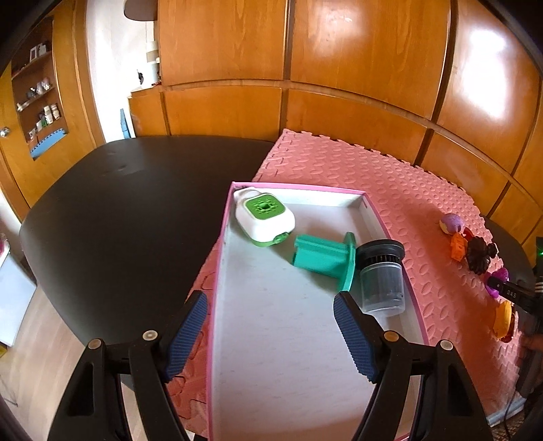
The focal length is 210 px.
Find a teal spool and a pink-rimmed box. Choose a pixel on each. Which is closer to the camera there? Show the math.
Teal spool: pixel (321, 259), depth ~ 19.4 cm
Pink-rimmed box: pixel (271, 350), depth ~ 15.9 cm
Compare the depths: 15.9 < 19.4
Closer: pink-rimmed box
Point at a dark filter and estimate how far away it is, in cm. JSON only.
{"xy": [381, 278], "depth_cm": 16.5}
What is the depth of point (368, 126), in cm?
42.4
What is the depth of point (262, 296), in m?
0.193
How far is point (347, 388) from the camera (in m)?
0.136
